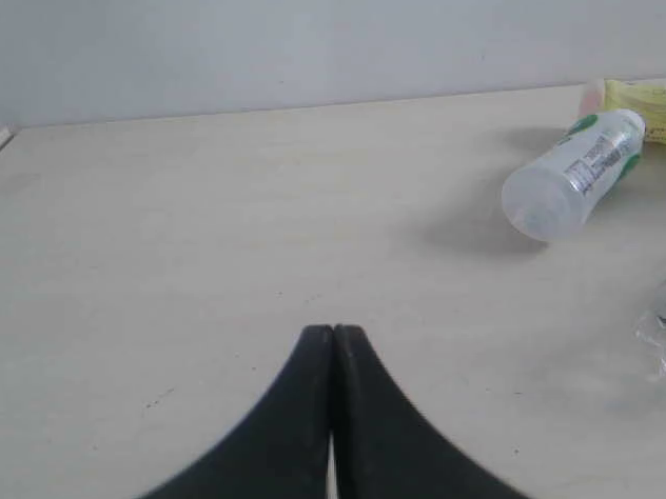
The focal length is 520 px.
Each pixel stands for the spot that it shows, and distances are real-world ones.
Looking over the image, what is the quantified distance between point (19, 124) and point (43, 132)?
4.1 cm

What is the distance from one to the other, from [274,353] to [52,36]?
482mm

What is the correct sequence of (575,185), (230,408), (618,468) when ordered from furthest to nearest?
(575,185), (230,408), (618,468)

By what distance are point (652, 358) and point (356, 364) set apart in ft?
0.973

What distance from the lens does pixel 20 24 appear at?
0.575 meters

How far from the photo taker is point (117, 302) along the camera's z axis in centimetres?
39.2

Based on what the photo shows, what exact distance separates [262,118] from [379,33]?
172mm

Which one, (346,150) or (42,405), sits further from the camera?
(346,150)

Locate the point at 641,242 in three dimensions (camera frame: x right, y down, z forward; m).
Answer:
(0.238, -0.006, 0.405)

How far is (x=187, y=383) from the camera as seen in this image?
33.0 centimetres

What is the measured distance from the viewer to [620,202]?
0.447 metres

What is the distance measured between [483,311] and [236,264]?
191mm

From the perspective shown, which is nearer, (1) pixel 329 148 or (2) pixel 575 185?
(2) pixel 575 185

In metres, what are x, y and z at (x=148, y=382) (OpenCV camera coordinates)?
(-0.116, 0.084, 0.333)

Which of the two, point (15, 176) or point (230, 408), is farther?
point (15, 176)

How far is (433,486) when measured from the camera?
0.062 meters

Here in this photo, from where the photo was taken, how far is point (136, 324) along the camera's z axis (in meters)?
0.372

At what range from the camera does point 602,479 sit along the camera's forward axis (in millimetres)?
267

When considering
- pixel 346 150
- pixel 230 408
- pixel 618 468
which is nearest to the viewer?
pixel 618 468

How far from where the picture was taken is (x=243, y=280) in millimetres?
401

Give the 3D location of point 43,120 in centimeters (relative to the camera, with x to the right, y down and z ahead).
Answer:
(-36.3, -16.2, 65.1)

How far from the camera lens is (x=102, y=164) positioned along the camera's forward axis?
564 millimetres

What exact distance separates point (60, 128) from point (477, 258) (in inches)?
21.18
